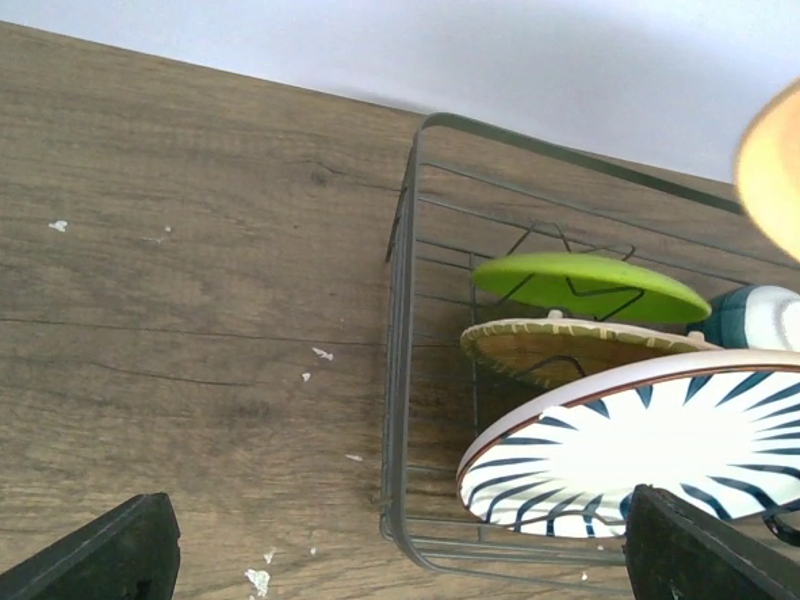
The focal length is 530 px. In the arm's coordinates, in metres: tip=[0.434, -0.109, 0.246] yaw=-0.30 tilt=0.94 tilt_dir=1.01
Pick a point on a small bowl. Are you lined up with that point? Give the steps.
Small bowl: at (764, 317)
Spot straight below the gripper: (267, 570)
Offset right in the image ≈ 0.336 m
Offset up in the image ≈ 0.167 m
Image right, in the arm's axes = (cos(yaw), sin(yaw)) = (cos(-0.30), sin(-0.30)) = (0.955, -0.296)
Image up, in the arm's axes = (-sin(yaw), cos(yaw)) = (0.296, 0.955)
Move = offset right × image right + offset up × image up = 0.336 × (0.955, -0.296) + 0.167 × (0.296, 0.955) = (0.370, 0.060) m
New position = tip + move = (0.434, -0.109) + (0.370, 0.060) = (0.804, -0.049) m
Distance to move = √(0.370² + 0.060²) = 0.375 m
Lined up (within 0.02 m)? 0.375 ≥ 0.02, so no
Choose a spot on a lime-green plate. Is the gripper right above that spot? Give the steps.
Lime-green plate: at (535, 276)
Spot straight below the gripper: (267, 570)
Offset right in the image ≈ 0.133 m
Offset up in the image ≈ 0.158 m
Image right, in the arm's axes = (cos(yaw), sin(yaw)) = (cos(-0.30), sin(-0.30)) = (0.955, -0.296)
Image up, in the arm's axes = (-sin(yaw), cos(yaw)) = (0.296, 0.955)
Move = offset right × image right + offset up × image up = 0.133 × (0.955, -0.296) + 0.158 × (0.296, 0.955) = (0.174, 0.112) m
New position = tip + move = (0.434, -0.109) + (0.174, 0.112) = (0.608, 0.003) m
Distance to move = √(0.174² + 0.112²) = 0.207 m
Lined up (within 0.02 m)? 0.207 ≥ 0.02, so no
